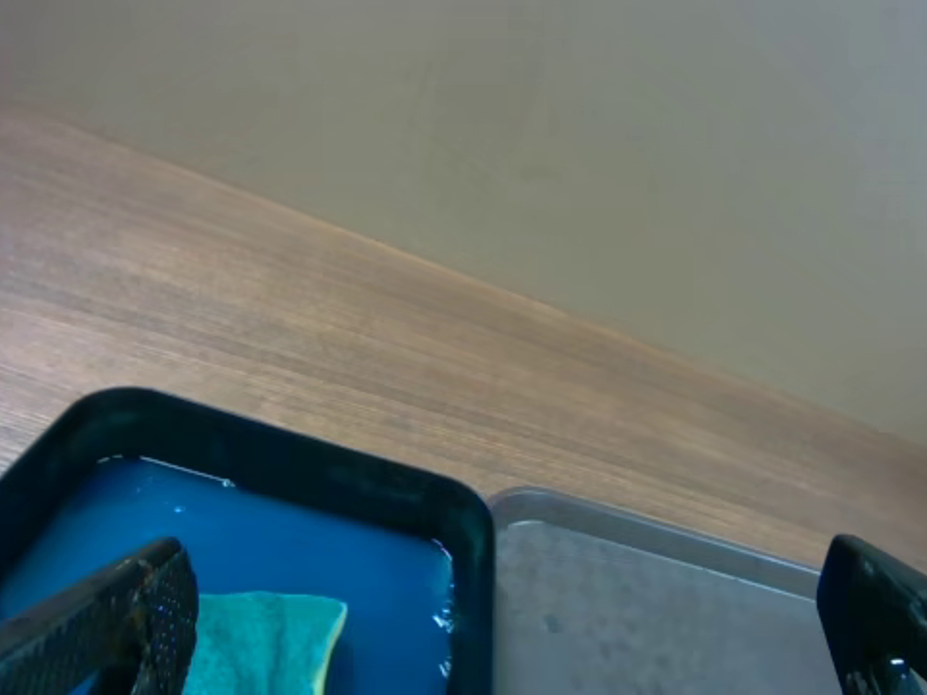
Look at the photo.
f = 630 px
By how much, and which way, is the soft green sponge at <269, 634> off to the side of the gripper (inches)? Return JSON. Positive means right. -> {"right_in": -3.3}
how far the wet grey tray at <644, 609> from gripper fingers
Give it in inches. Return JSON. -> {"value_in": 10.8}
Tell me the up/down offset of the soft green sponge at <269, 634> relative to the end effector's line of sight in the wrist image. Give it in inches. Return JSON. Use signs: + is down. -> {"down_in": 4.4}
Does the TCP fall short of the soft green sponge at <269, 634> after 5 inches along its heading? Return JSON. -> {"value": false}
